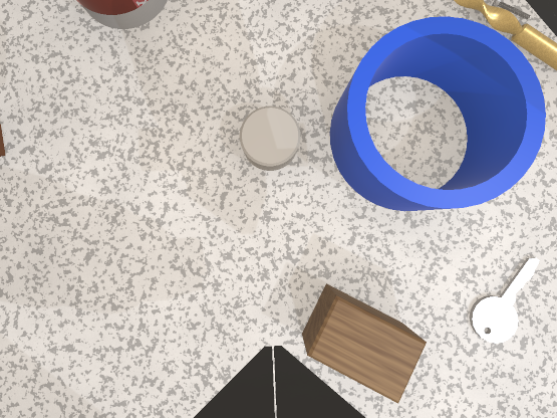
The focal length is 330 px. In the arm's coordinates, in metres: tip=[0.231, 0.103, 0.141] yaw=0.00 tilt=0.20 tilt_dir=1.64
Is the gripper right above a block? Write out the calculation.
Block: pixel (362, 343)
Spot straight below the gripper: (273, 316)
Offset right in the image ≈ 0.044 m
Offset up in the image ≈ -0.004 m
Image right, in the arm's axes = (cos(yaw), sin(yaw)) = (cos(0.00), sin(0.00)) = (1.000, 0.000)
Image up, in the arm's axes = (-sin(yaw), cos(yaw)) = (0.000, 1.000)
Move = offset right × image right + offset up × image up = 0.044 × (1.000, 0.000) + (-0.004) × (0.000, 1.000) = (0.044, -0.004) m
Goal = tip + move = (0.231, 0.103) + (0.044, -0.004) = (0.275, 0.099) m
Distance to move = √(0.044² + (-0.004)²) = 0.044 m
Lined up (within 0.02 m)? 0.044 ≥ 0.02, so no
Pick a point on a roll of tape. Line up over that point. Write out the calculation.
Roll of tape: pixel (481, 96)
Spot straight below the gripper: (273, 316)
Offset right in the image ≈ 0.121 m
Offset up in the image ≈ 0.122 m
Image right, in the arm's axes = (cos(yaw), sin(yaw)) = (cos(0.00), sin(0.00)) = (1.000, 0.000)
Image up, in the arm's axes = (-sin(yaw), cos(yaw)) = (0.000, 1.000)
Move = offset right × image right + offset up × image up = 0.121 × (1.000, 0.000) + 0.122 × (0.000, 1.000) = (0.121, 0.122) m
Goal = tip + move = (0.231, 0.103) + (0.121, 0.122) = (0.352, 0.225) m
Distance to move = √(0.121² + 0.122²) = 0.172 m
Lined up before the move (within 0.02 m)? 0.172 ≥ 0.02, so no
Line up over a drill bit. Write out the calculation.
Drill bit: pixel (519, 33)
Spot straight below the gripper: (273, 316)
Offset right in the image ≈ 0.155 m
Offset up in the image ≈ 0.164 m
Image right, in the arm's axes = (cos(yaw), sin(yaw)) = (cos(0.00), sin(0.00)) = (1.000, 0.000)
Image up, in the arm's axes = (-sin(yaw), cos(yaw)) = (0.000, 1.000)
Move = offset right × image right + offset up × image up = 0.155 × (1.000, 0.000) + 0.164 × (0.000, 1.000) = (0.155, 0.164) m
Goal = tip + move = (0.231, 0.103) + (0.155, 0.164) = (0.386, 0.267) m
Distance to move = √(0.155² + 0.164²) = 0.226 m
Lined up before the move (within 0.02 m)? 0.226 ≥ 0.02, so no
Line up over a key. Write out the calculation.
Key: pixel (501, 307)
Spot straight below the gripper: (273, 316)
Offset right in the image ≈ 0.134 m
Offset up in the image ≈ 0.001 m
Image right, in the arm's axes = (cos(yaw), sin(yaw)) = (cos(0.00), sin(0.00)) = (1.000, 0.000)
Image up, in the arm's axes = (-sin(yaw), cos(yaw)) = (0.000, 1.000)
Move = offset right × image right + offset up × image up = 0.134 × (1.000, 0.000) + 0.001 × (0.000, 1.000) = (0.134, 0.001) m
Goal = tip + move = (0.231, 0.103) + (0.134, 0.001) = (0.365, 0.104) m
Distance to move = √(0.134² + 0.001²) = 0.134 m
Lined up before the move (within 0.02 m)? 0.134 ≥ 0.02, so no
